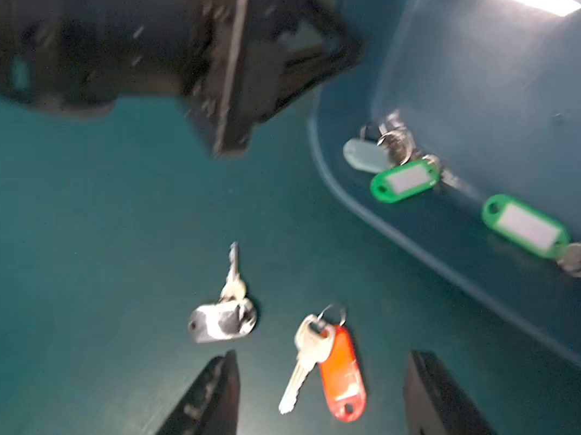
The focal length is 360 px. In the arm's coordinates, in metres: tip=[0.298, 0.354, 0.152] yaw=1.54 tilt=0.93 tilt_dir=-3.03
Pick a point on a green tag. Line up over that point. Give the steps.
Green tag: at (520, 223)
Going straight down, the gripper lands at: (366, 378)
Gap right in the image ~ 0.098 m
Gap up in the image ~ 0.078 m
Image right, in the arm's axes = (cos(yaw), sin(yaw)) = (cos(1.54), sin(1.54)) = (0.031, 1.000)
Image up, in the arm's axes = (-sin(yaw), cos(yaw)) = (-1.000, 0.031)
Move = gap right * image right + gap up * image up = 0.098 * (0.031, 1.000) + 0.078 * (-1.000, 0.031) = (-0.075, 0.100) m
Goal = tip + move = (0.298, 0.354) + (-0.075, 0.100) = (0.223, 0.454) m
Distance to move = sqrt((-0.075)**2 + 0.100**2) = 0.125 m
Lined up already (within 0.02 m)? 0.125 >= 0.02, so no
